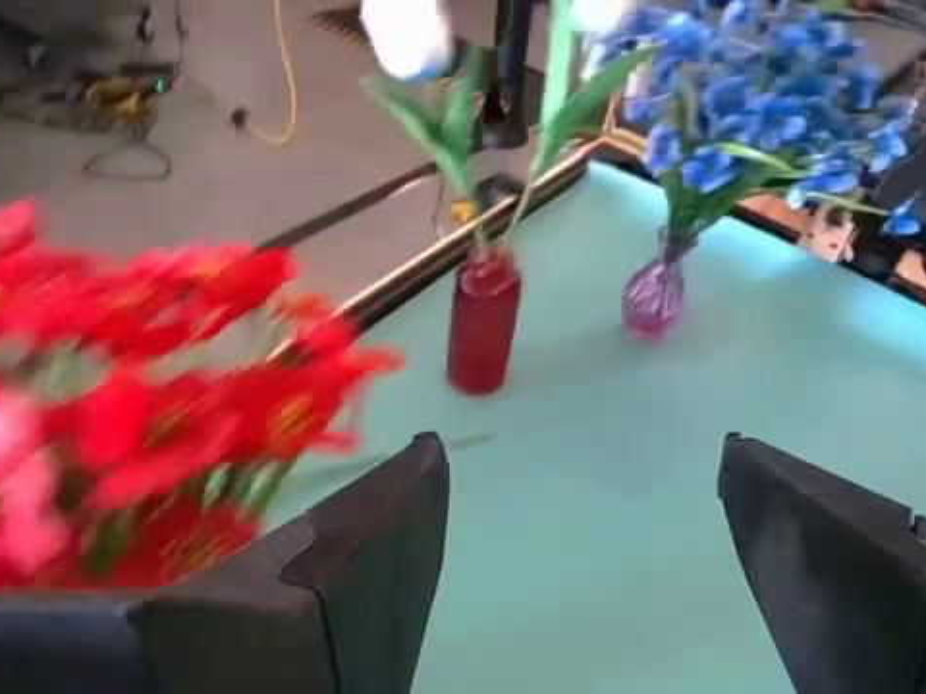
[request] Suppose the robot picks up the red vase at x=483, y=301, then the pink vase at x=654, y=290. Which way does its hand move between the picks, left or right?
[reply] right
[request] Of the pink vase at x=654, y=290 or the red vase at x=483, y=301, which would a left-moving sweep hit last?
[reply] the red vase
